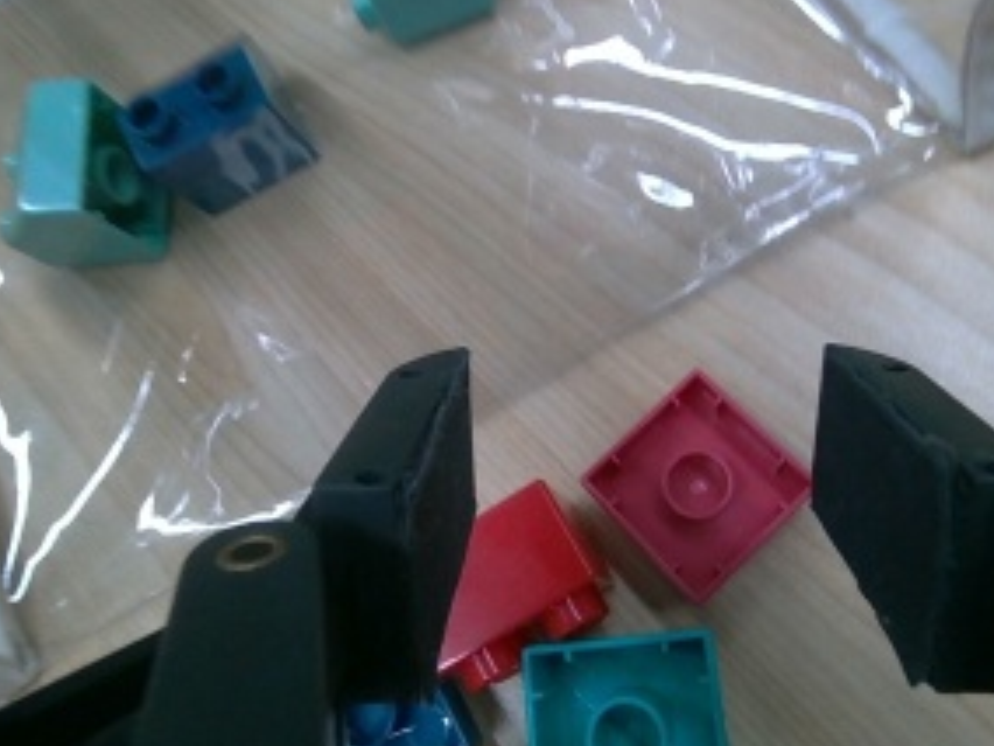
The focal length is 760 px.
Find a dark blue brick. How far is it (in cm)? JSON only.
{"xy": [218, 124], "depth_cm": 16.7}
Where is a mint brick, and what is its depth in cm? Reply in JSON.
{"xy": [71, 176], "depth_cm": 16.3}
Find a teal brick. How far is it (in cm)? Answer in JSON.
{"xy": [624, 705], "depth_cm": 12.4}
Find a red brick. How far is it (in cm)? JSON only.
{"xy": [530, 579], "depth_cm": 12.2}
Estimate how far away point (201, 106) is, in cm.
16.7
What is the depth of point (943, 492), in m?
0.071
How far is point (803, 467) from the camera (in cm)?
14.1
